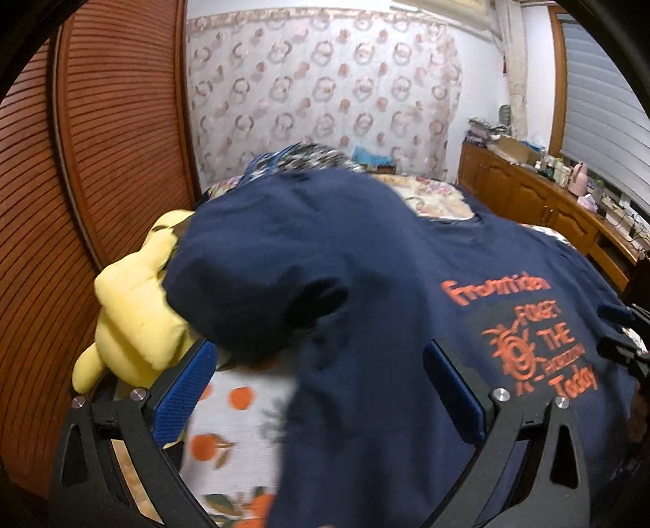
[INFO] the spot at (267, 329)/the spot at (117, 253) farther from lens: spot at (117, 253)
[INFO] the spot at (350, 89) depth estimate (mm): 1486
[INFO] distance the spot at (349, 127) to the spot at (269, 452) (mm): 2004
[INFO] viewer distance to the spot at (298, 478) (mm): 105
[INFO] the spot at (269, 452) z distance from camera (mm): 119
